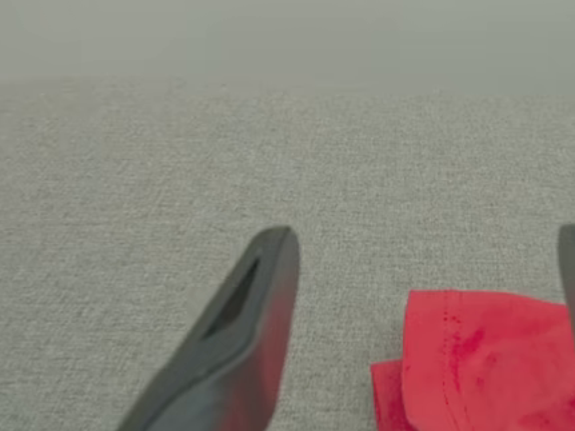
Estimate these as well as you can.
Question: quick check: the spot at (162, 99) or the spot at (47, 287) closer to cam?
Answer: the spot at (47, 287)

Question: quick check: the spot at (450, 84) or the spot at (439, 203) closer to cam?
Answer: the spot at (439, 203)

Question: quick check: the spot at (335, 100) or the spot at (430, 340) closer to cam?
Answer: the spot at (430, 340)

Question: Guess how far the spot at (63, 80) is from the lens. In cm, please.
Answer: 46.1 centimetres

Question: The spot at (63, 80) is how far from the spot at (450, 84)? In cm, please.
Answer: 41.5 centimetres

